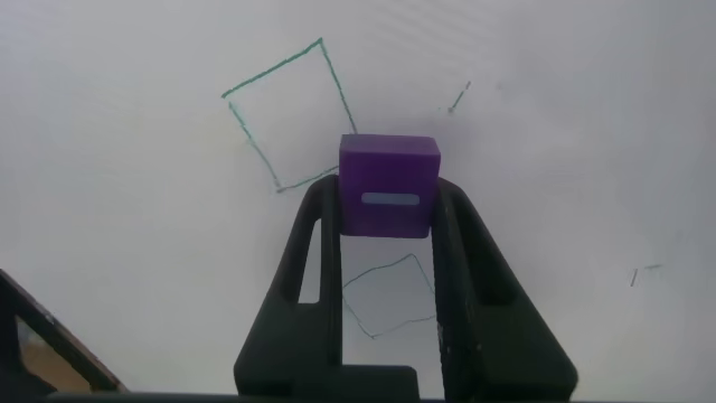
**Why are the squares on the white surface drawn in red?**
They aren't red; the squares are drawn in green.

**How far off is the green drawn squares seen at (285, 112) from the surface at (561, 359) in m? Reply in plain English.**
Between the surface at (561, 359) and the green drawn squares seen at (285, 112), the distance is 0.127 meters.

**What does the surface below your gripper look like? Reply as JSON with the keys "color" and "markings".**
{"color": "white", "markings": "hand-drawn green lines"}

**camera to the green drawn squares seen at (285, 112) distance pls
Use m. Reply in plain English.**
The image puts the green drawn squares seen at (285, 112) at a depth of 0.150 meters.

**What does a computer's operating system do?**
It manages the computer's hardware and provides services that let programs run.

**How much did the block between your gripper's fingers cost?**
Can't tell from the photo

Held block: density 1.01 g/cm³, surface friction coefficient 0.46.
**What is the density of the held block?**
1.01 g/cm³

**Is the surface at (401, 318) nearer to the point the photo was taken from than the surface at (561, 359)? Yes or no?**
no

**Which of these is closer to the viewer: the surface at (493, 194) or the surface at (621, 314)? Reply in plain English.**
Between the surface at (493, 194) and the surface at (621, 314), the one that comes first in depth is the surface at (493, 194).

